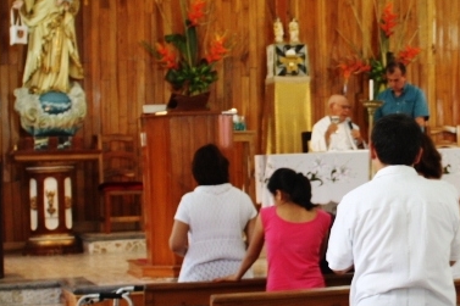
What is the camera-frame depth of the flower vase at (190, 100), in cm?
852.0
